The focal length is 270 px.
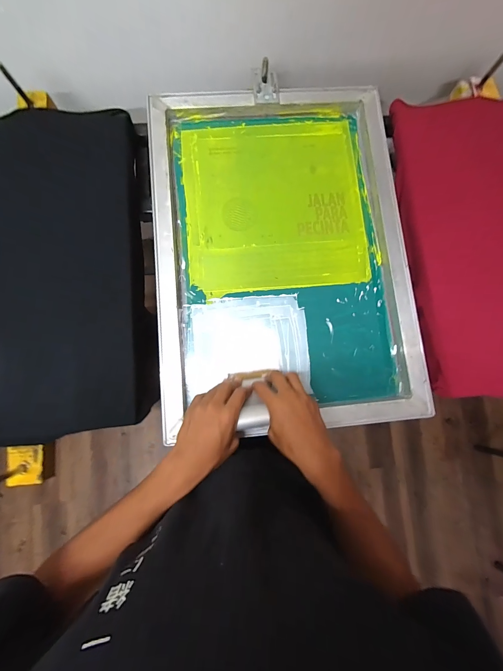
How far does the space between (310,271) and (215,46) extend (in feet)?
3.410

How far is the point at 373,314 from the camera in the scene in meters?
0.522

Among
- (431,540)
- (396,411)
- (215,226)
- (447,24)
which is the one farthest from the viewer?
(431,540)

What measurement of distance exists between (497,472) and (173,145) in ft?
6.285

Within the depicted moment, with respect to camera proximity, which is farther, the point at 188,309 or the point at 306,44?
the point at 306,44

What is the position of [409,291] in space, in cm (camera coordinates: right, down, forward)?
(29.4, -8.2, 50.7)

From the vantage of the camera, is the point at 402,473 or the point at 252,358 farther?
the point at 402,473

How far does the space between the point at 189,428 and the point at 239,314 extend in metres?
0.231

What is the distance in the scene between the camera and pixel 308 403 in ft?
1.217

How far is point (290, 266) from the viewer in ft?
1.720

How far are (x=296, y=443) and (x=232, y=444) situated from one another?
0.089 meters

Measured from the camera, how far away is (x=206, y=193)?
0.543m

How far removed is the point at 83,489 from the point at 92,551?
1.248 metres

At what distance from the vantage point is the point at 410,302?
506 mm

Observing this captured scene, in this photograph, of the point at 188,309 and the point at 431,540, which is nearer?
the point at 188,309

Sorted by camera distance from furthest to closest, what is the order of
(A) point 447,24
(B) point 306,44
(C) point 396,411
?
1. (B) point 306,44
2. (A) point 447,24
3. (C) point 396,411

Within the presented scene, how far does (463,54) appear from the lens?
770mm

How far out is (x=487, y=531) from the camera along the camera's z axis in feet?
4.383

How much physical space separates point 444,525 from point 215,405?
1601mm

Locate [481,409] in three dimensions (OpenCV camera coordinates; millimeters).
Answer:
(1146, 366, 1354)

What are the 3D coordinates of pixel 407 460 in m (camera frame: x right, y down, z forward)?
(0.765, 0.613, 1.330)

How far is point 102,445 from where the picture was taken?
127.9 centimetres

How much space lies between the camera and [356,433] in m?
1.366
